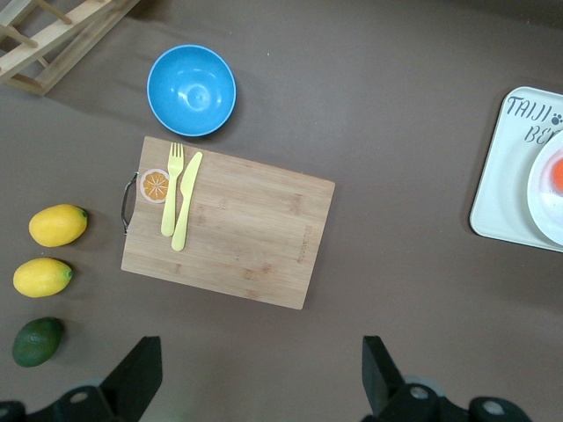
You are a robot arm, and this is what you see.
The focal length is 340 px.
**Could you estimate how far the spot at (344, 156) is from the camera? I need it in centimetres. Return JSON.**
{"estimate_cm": 59.2}

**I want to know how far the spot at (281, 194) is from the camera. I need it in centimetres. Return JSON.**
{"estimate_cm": 58.2}

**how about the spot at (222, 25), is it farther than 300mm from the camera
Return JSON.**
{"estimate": true}

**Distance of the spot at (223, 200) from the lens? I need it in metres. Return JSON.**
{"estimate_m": 0.582}

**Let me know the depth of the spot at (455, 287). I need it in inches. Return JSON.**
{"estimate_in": 24.9}

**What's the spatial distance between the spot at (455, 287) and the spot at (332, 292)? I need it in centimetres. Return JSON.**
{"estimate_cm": 23.2}

